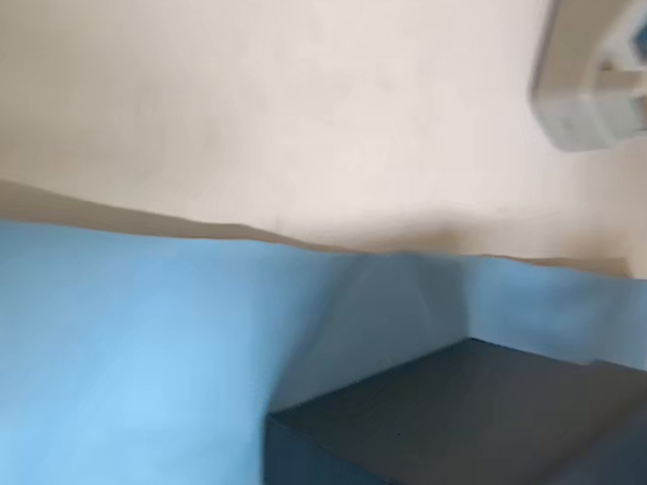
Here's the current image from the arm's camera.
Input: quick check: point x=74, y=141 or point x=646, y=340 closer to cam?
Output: point x=74, y=141
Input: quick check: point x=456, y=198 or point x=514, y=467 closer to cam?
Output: point x=514, y=467
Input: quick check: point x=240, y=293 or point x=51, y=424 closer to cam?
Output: point x=51, y=424
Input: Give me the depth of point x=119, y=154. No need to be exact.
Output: 15 cm
